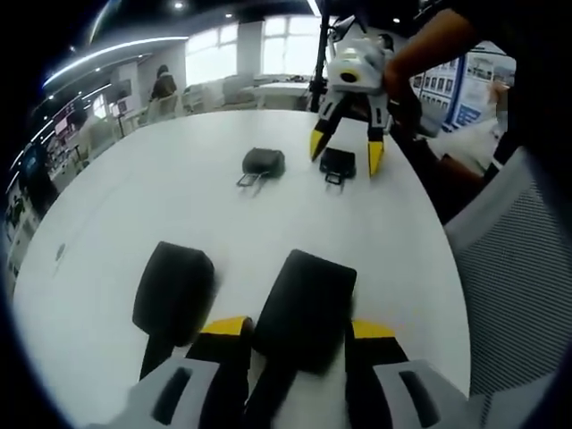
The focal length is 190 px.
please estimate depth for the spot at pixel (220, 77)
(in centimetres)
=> 298.8 centimetres from the camera.
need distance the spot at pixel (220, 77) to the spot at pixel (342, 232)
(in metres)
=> Straight line: 4.791 metres.
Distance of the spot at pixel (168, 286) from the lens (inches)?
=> Looks like 4.1 inches.
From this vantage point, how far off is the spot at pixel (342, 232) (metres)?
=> Roughly 0.184 metres from the viewpoint.
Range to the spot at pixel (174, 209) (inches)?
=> Roughly 7.7 inches from the viewpoint.
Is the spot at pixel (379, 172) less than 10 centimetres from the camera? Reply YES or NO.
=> NO.
